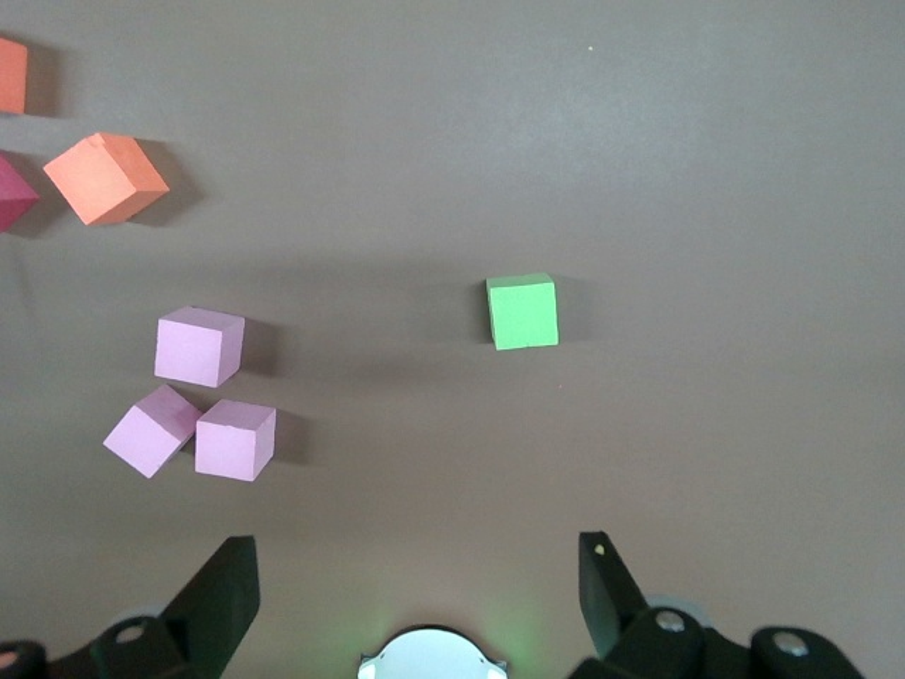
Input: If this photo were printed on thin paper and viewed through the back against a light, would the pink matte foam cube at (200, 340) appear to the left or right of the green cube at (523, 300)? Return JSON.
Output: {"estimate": "right"}
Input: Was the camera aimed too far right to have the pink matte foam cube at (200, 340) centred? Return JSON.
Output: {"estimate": "yes"}
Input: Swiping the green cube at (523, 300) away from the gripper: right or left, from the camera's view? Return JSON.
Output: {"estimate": "right"}
